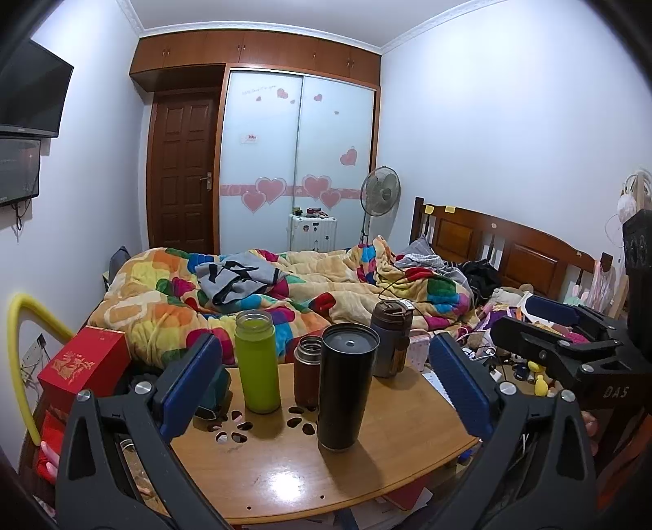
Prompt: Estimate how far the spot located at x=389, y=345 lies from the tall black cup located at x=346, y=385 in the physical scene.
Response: Close to 0.224 meters.

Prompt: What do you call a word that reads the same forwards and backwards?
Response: A palindrome

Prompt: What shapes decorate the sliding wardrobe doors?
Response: The sliding doors are decorated with pink hearts.

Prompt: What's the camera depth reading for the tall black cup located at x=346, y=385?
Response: About 0.251 meters.

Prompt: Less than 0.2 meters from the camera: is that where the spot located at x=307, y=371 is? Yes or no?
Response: no

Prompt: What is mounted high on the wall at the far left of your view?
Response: It is a black flat-screen television.

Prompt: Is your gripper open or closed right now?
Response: It is open.

